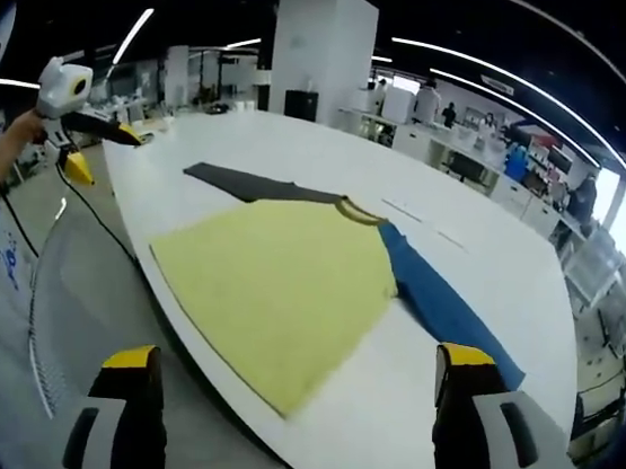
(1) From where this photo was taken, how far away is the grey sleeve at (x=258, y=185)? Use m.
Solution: 0.59 m
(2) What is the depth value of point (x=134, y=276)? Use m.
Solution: 0.32 m
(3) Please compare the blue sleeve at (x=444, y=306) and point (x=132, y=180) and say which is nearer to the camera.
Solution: The blue sleeve at (x=444, y=306)
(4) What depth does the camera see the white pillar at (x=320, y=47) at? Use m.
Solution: 2.30 m
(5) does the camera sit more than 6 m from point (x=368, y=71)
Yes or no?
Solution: No
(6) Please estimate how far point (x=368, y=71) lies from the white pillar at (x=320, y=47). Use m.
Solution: 0.93 m
